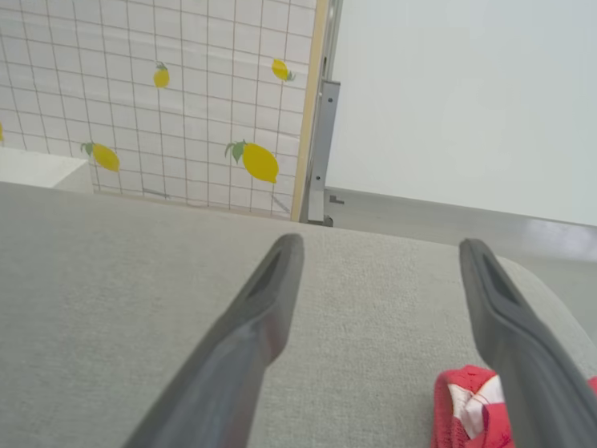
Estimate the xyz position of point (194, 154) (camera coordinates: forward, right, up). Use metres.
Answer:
(0.923, -0.224, 0.154)

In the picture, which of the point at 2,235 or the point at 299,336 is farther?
the point at 2,235

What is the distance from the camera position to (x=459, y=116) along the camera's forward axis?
3.183 ft

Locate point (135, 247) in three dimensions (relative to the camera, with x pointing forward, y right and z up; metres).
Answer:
(0.365, -0.136, -0.019)

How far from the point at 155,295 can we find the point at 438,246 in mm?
294

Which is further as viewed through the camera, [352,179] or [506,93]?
[352,179]

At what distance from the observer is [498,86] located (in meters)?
0.92

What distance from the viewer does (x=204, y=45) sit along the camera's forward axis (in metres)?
0.80

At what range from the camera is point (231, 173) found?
93.9cm

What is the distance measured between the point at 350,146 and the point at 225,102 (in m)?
0.35

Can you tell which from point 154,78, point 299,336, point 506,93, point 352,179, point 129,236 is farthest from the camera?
point 352,179

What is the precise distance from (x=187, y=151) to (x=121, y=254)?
0.60 metres

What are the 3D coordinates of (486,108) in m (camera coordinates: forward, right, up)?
(0.951, 0.482, 0.297)

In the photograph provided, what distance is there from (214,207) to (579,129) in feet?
3.19

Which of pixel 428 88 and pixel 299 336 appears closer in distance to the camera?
pixel 299 336

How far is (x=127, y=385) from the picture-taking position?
0.830 ft

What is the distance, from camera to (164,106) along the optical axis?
0.87 meters

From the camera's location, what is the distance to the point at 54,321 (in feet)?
0.94

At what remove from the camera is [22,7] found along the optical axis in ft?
2.62

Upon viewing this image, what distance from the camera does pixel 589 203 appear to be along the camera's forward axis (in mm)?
1066

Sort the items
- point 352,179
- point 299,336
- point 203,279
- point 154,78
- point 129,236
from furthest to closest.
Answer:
point 352,179
point 154,78
point 129,236
point 203,279
point 299,336

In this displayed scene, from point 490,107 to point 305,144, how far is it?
0.49m

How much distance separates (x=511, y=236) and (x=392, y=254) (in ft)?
2.98
